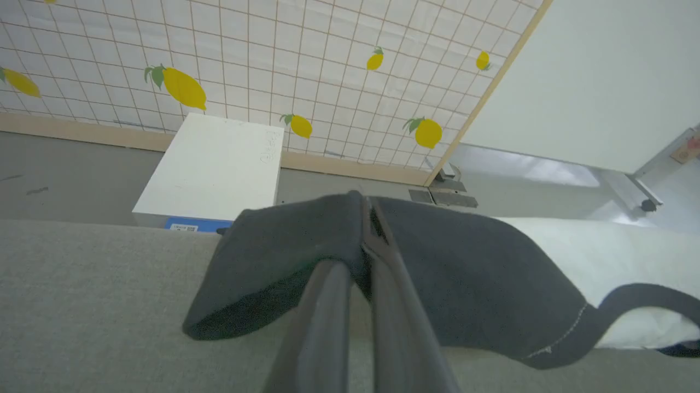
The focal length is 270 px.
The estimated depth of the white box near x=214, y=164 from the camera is 21.2 in.
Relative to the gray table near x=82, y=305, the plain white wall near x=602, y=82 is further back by 26.9 in.
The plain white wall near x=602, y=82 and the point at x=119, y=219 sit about 55.6 in from each other.
